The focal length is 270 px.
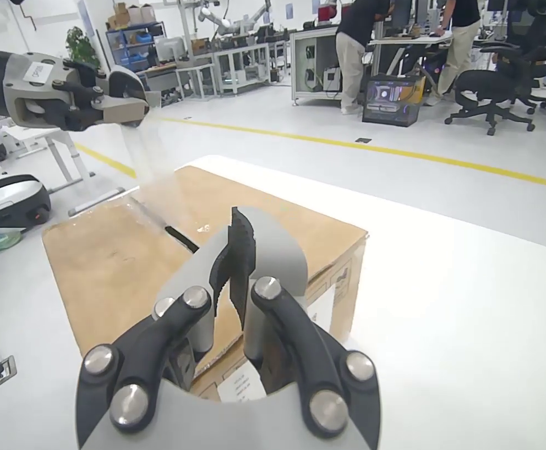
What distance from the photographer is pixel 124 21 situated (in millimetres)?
4535

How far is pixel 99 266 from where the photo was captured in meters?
0.23

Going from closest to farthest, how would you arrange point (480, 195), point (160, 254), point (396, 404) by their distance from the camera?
1. point (160, 254)
2. point (396, 404)
3. point (480, 195)

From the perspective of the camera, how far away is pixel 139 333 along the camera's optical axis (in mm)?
74

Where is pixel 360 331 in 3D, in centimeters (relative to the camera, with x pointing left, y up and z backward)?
(-10.9, -13.8, -35.0)

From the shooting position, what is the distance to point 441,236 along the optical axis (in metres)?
0.48

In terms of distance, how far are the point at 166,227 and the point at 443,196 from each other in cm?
184.6

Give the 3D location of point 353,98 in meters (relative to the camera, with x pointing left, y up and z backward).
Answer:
(-0.887, 1.418, -3.081)

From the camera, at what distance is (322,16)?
10.878ft

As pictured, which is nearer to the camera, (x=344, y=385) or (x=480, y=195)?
(x=344, y=385)

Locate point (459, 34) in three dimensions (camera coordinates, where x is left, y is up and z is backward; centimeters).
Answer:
(-191.6, 194.9, -280.3)

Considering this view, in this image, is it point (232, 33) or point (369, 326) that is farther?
point (232, 33)

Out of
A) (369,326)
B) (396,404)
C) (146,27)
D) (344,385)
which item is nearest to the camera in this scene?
(344,385)

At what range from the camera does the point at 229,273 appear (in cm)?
11.6

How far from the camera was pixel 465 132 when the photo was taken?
2.48m

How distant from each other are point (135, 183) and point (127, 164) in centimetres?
52.8

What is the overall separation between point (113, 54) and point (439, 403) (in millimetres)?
6516

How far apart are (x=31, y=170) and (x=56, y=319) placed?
2591mm

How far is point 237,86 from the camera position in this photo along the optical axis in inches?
183.85

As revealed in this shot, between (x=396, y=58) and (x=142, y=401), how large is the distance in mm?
3402

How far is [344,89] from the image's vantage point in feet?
10.04

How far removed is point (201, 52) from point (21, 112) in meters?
5.62

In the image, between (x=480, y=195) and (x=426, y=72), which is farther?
(x=426, y=72)
